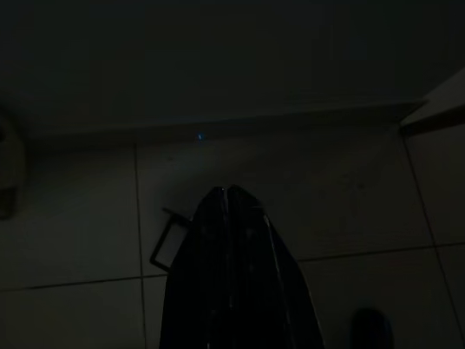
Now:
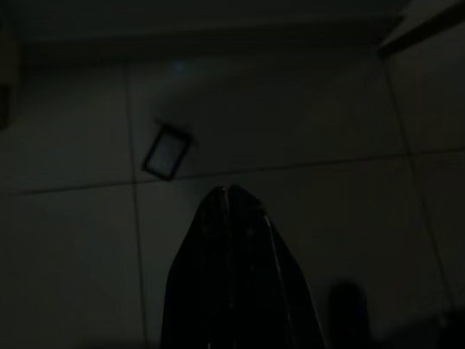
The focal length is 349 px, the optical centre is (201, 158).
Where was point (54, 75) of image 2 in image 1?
[62, 159]
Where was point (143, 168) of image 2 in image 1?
[151, 261]
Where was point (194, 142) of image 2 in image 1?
hidden
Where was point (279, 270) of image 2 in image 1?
on the gripper
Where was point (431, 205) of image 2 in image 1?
[459, 303]
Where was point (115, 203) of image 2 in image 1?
[121, 301]
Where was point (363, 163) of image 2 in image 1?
[383, 255]
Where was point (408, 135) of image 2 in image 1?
[431, 223]
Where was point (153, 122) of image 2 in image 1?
[161, 212]
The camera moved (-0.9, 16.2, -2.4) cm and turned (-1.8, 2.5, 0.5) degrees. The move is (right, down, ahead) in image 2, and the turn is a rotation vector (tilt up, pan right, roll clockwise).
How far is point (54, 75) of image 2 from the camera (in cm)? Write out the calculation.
Match in image 1: (62, 159)
Lens distortion: small
Corrected for the turn = (62, 159) rotated by (1.8, -2.5, -0.5) degrees = (44, 149)
Shift in y = 149 − 75 = 74 px
Pixels from centre = 149 − 158 = -9 px
Depth = (focal length × move down − pixels from centre × move ahead) / shift = (349 × 16.2 − (-9) × (-2.4)) / 74 = (5653.8 − 21.6) / 74 = 5632.2 / 74 = 76.1 cm
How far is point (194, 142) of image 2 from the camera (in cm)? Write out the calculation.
Match in image 1: hidden, so can't triangulate
Depth ≈ 72.5 cm
